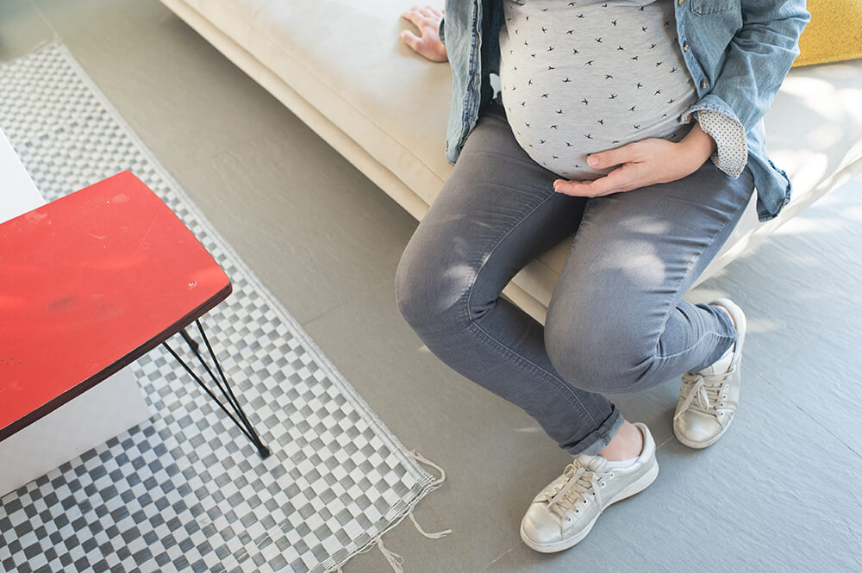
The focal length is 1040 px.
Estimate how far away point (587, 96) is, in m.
1.411
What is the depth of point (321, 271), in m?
2.092
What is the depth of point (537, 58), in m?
1.439
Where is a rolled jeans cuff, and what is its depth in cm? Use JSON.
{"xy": [599, 435], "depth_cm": 159.5}
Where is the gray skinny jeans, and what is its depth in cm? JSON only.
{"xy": [590, 294], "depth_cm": 143.4}
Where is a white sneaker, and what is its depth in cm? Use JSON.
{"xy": [711, 391], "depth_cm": 173.0}
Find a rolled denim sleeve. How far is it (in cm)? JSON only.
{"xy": [726, 141], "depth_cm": 139.6}
